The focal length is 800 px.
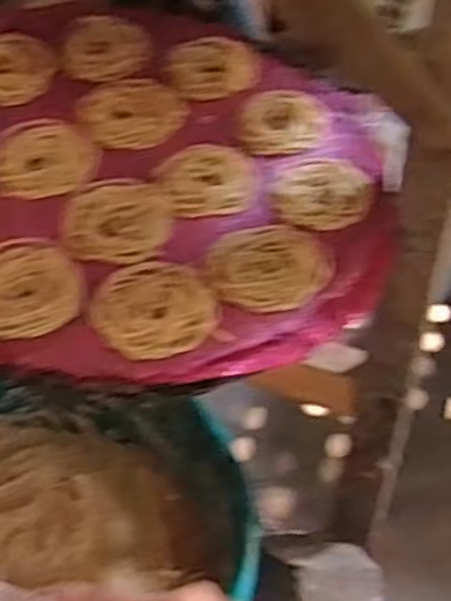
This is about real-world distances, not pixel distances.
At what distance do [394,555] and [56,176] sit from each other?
0.552 m

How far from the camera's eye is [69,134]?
548 millimetres

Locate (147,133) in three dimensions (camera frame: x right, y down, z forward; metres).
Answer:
(-0.056, -0.117, 0.566)

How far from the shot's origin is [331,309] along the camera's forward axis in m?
0.483

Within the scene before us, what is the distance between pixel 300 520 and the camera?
0.862 meters

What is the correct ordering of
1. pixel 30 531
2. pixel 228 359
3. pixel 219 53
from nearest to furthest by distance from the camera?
pixel 228 359, pixel 219 53, pixel 30 531

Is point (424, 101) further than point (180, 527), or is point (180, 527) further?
point (180, 527)

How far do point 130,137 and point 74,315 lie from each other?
16.6cm

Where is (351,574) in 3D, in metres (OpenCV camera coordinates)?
(0.108, 0.237, 0.686)

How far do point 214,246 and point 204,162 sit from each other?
7.0 cm

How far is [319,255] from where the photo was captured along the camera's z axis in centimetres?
50.2

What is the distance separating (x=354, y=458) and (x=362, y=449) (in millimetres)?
21

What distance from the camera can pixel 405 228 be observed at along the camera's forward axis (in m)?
0.555

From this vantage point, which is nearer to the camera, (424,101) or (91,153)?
(424,101)

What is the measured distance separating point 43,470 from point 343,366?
32.4cm

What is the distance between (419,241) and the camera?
56.5 cm

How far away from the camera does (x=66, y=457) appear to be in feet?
2.607

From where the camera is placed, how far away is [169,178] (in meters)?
0.539

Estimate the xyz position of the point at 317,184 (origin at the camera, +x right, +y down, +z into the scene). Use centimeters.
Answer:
(6.1, -7.7, 55.1)

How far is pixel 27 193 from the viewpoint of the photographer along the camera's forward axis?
515 millimetres

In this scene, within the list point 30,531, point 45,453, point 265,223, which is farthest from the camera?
point 45,453

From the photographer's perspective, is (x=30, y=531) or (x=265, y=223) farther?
(x=30, y=531)

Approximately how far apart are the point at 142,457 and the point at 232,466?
13.0cm
